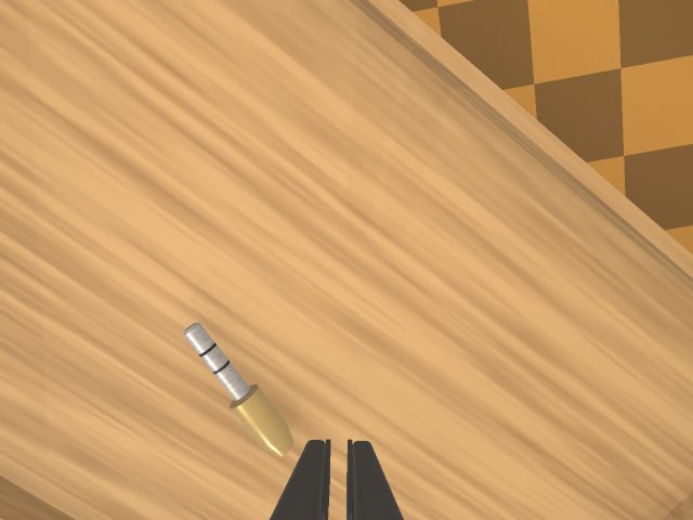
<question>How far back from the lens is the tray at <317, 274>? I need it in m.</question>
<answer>around 0.15 metres</answer>
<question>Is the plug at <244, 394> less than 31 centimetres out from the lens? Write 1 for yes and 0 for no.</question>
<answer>1</answer>
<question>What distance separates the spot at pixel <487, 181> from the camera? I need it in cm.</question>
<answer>around 15 centimetres</answer>
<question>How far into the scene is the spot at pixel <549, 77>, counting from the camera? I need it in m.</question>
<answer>around 0.14 metres</answer>
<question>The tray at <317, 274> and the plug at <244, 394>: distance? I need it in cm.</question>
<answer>around 5 centimetres</answer>
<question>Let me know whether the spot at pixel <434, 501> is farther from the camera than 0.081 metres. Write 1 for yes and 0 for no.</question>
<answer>1</answer>
